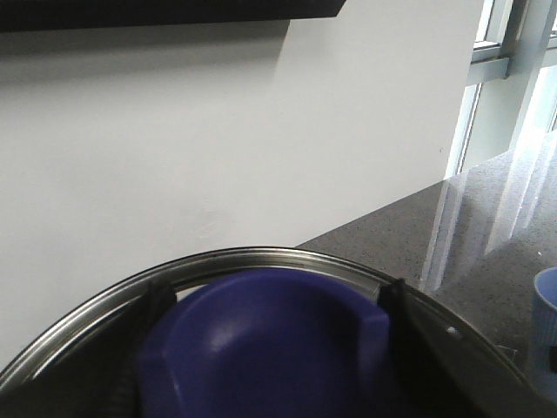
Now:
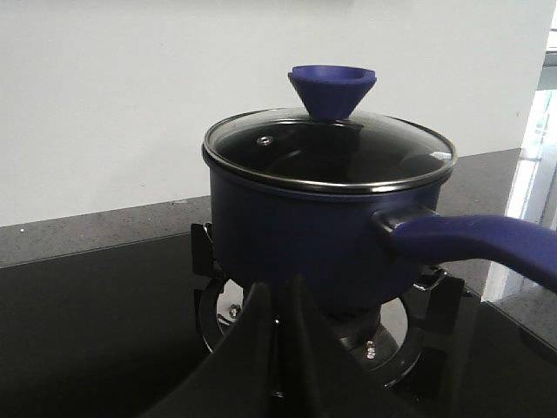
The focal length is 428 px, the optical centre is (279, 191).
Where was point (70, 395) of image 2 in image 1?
out of view
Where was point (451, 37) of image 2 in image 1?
[379, 90]
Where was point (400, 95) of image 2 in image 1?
[332, 159]
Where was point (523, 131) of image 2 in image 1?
[445, 165]
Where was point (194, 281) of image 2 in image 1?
out of view
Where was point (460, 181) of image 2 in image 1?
[400, 247]
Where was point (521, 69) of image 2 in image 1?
[443, 107]
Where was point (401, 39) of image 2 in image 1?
[331, 103]
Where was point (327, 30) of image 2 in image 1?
[250, 109]
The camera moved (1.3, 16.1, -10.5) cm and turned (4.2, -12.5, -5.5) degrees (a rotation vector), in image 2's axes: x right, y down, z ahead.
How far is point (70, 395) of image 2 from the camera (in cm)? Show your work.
Same point in image 1: out of view, so can't triangulate
Estimated depth ≈ 28.2 cm
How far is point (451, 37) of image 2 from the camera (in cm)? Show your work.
Same point in image 1: (379, 90)
Lens distortion: small
Without the rotation = (379, 90) rotated by (-4.2, 12.5, 5.5) degrees = (491, 131)
Shift in y = 131 - 37 = 94 px
Pixels from centre = 131 - 191 = -60 px
Depth = (focal length × move down - pixels from centre × move ahead) / shift = (428 × 16.1 - (-60) × (-10.5)) / 94 = (6890.8 - 630) / 94 = 6260.8 / 94 = 66.6 cm
